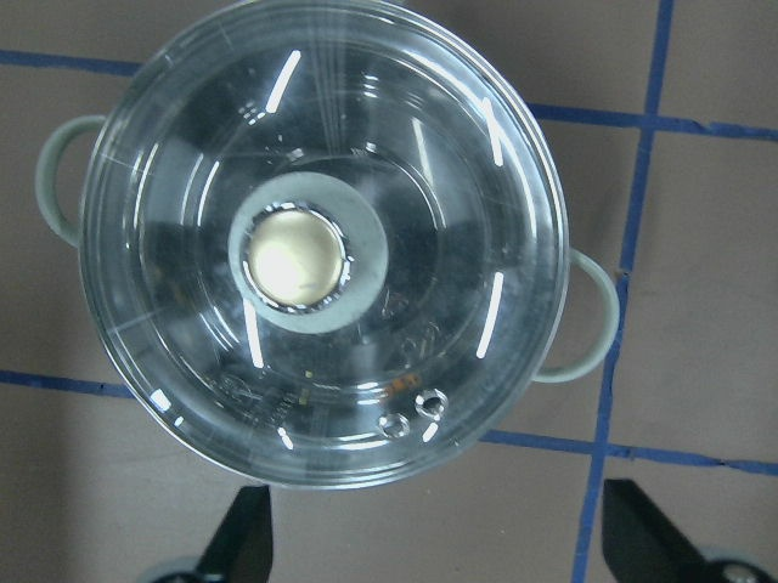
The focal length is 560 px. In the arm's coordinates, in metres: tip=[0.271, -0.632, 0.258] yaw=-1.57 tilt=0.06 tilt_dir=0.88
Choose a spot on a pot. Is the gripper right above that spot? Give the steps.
Pot: at (320, 233)
Going straight down, the gripper lands at: (428, 382)
Error right in the image ~ -0.042 m
Error up in the image ~ 0.079 m
Image right, in the arm's axes = (cos(yaw), sin(yaw)) = (cos(-1.57), sin(-1.57)) = (0.001, -1.000)
Image up, in the arm's axes = (-sin(yaw), cos(yaw)) = (1.000, 0.001)
Move = error right * image right + error up * image up = -0.042 * (0.001, -1.000) + 0.079 * (1.000, 0.001) = (0.079, 0.042) m
Goal = tip + move = (0.271, -0.632) + (0.079, 0.042) = (0.350, -0.590) m
Length of the move = sqrt(0.079**2 + 0.042**2) = 0.089 m
Lined up (within 0.02 m)? 0.089 >= 0.02, so no
